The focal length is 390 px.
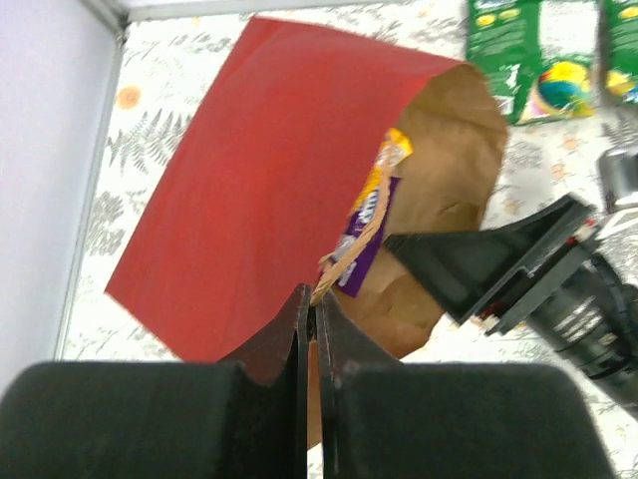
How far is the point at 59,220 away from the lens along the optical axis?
52.8cm

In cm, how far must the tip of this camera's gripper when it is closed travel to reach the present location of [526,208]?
34.7

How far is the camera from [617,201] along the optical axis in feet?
0.794

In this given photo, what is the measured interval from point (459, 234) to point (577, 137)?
271mm

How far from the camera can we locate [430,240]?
26.2 cm

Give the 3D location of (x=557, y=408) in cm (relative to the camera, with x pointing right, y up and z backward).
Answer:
(2.0, -1.4, -3.2)

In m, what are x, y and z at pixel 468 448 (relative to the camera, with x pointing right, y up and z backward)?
(0.012, -0.016, -0.030)

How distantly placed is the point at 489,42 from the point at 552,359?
0.344 metres

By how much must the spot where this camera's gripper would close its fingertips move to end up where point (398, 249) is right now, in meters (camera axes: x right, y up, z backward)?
(0.057, 0.015, -0.122)

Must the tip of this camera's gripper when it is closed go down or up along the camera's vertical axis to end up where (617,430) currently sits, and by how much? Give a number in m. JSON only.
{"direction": "down", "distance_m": 0.154}

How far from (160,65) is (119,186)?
181mm

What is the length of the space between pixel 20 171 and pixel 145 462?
22.74 inches

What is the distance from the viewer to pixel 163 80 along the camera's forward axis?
1.748 ft

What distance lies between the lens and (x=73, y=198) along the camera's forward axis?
1.797 ft

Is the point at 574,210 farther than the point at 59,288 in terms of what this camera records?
No

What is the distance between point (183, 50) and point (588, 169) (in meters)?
0.528

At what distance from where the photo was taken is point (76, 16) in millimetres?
536

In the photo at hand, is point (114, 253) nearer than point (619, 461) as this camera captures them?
No

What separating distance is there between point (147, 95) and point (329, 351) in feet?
1.836

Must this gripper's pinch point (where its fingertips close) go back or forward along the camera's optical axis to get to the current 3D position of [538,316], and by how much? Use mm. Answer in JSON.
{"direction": "forward", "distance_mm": 102}

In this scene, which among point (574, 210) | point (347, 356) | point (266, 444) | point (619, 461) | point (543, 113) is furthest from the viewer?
point (543, 113)

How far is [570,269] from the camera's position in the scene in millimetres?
230

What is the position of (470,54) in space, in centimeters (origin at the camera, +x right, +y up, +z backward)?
(17.2, 22.1, -44.5)

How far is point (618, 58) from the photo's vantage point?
39.6 centimetres

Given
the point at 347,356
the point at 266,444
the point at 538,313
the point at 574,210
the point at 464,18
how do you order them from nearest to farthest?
1. the point at 266,444
2. the point at 347,356
3. the point at 574,210
4. the point at 538,313
5. the point at 464,18

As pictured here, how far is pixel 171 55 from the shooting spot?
539 millimetres

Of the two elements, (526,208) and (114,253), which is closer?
(526,208)
